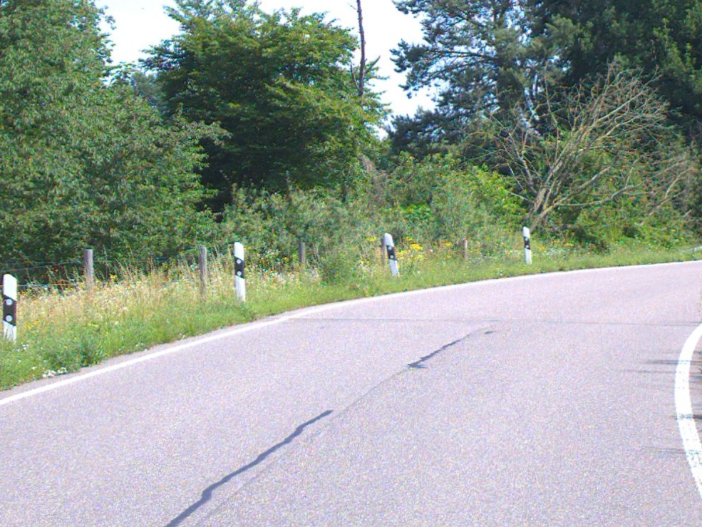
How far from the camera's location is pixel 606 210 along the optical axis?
71854mm

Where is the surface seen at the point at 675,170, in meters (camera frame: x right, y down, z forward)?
(9.90, -2.80, 74.23)

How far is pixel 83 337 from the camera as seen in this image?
23641mm

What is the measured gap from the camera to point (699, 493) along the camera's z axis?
13.6 m

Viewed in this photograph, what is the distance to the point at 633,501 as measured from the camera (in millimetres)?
13342

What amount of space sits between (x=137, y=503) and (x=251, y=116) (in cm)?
4878

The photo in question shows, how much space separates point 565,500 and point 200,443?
3736 millimetres

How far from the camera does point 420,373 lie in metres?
22.6

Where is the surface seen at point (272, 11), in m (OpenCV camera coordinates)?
(-2.02, -6.43, 62.95)

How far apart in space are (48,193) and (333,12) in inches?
402

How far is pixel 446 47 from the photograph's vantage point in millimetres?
79785

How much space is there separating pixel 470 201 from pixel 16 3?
12.7 m

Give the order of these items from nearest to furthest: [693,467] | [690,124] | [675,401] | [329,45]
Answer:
[693,467] < [675,401] < [329,45] < [690,124]

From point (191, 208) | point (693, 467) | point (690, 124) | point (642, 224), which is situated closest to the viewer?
point (693, 467)

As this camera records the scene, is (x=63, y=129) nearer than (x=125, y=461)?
No

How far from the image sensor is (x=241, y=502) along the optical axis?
1290cm

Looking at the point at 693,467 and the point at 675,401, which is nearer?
the point at 693,467

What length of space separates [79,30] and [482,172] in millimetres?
17160

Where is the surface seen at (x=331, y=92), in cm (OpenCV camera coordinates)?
(-48, -402, 5796)

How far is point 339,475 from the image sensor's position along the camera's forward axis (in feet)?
46.6

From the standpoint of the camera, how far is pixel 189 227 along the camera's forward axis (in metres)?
54.7

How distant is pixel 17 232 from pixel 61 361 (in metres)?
28.7

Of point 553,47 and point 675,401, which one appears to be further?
point 553,47
